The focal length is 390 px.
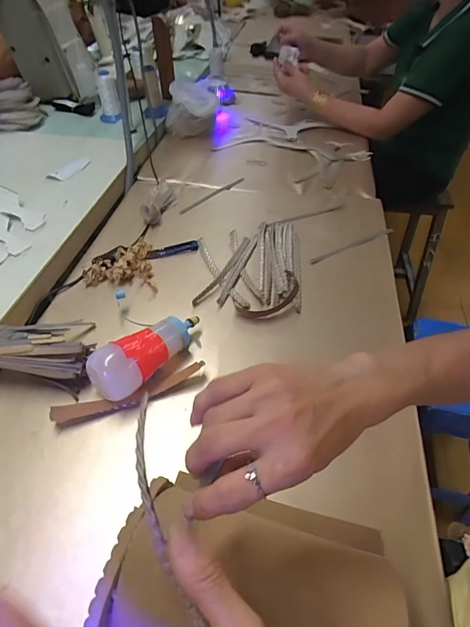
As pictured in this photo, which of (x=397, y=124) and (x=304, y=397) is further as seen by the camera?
(x=397, y=124)

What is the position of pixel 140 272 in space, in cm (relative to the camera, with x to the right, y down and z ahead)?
(-15.2, -6.6, 61.5)

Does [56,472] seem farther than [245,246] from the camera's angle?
No

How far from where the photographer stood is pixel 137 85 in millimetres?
951

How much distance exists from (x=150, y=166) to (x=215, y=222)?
22.3 centimetres

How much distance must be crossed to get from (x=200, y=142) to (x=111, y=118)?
0.25 m

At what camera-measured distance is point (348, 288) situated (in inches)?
24.02

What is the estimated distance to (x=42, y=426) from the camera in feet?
1.50

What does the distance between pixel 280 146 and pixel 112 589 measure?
94.9cm

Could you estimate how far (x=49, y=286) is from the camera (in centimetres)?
60.2

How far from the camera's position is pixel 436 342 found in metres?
0.34

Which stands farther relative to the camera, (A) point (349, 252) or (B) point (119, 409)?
(A) point (349, 252)

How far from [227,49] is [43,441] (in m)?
1.41

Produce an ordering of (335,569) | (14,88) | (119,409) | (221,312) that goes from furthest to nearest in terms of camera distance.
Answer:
(14,88)
(221,312)
(119,409)
(335,569)

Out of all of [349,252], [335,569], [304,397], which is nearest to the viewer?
[304,397]

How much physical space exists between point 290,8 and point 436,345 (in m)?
2.12

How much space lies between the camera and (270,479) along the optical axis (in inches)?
8.01

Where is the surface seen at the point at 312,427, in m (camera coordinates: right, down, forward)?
(0.043, 0.064, 0.216)

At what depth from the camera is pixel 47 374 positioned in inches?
18.22

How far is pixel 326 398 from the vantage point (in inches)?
9.19

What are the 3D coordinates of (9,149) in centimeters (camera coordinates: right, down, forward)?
(-54.8, -39.8, 93.6)

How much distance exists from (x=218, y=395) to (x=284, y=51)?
107.1cm

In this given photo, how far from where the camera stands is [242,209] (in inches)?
29.60
